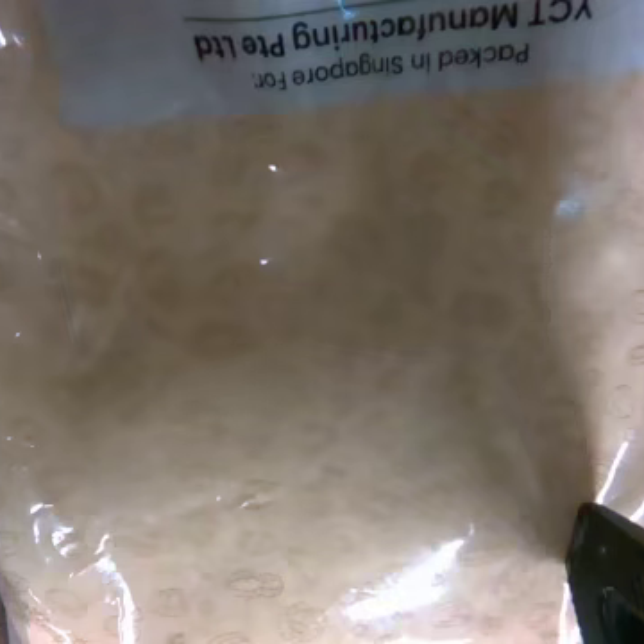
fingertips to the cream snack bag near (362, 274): 0.046 meters
